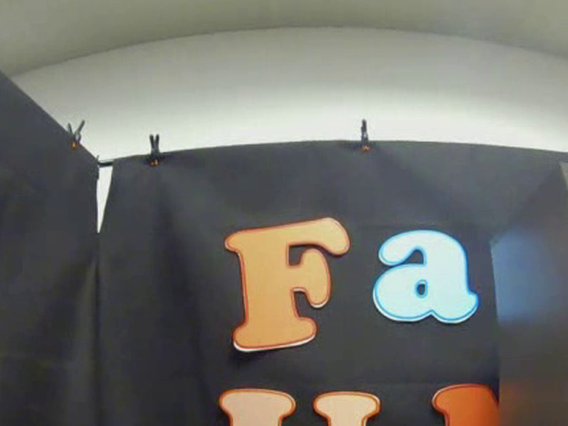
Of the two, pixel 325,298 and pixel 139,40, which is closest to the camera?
pixel 325,298
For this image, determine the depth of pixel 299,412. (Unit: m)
0.782
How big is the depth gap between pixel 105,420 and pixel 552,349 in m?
0.303
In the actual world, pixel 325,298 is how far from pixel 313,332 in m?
0.091
